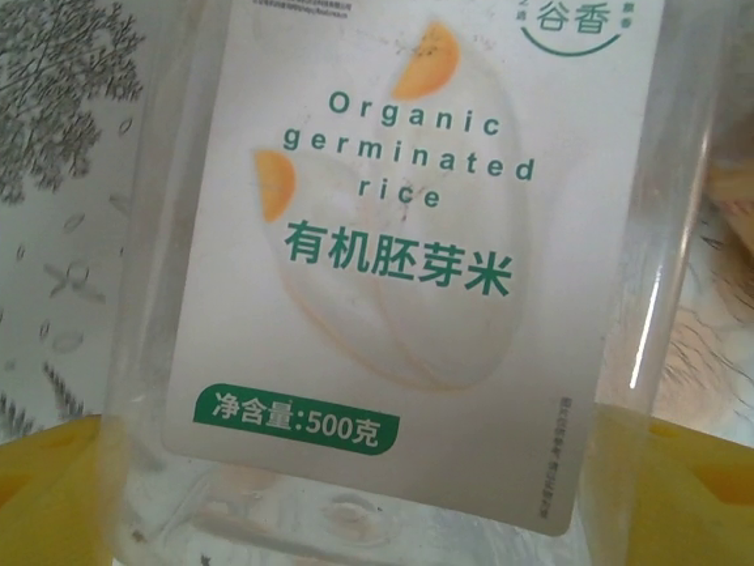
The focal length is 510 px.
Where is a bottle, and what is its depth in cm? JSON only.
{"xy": [421, 161], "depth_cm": 7.3}
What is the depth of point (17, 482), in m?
0.067
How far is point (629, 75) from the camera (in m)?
0.069
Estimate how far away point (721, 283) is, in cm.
13.6
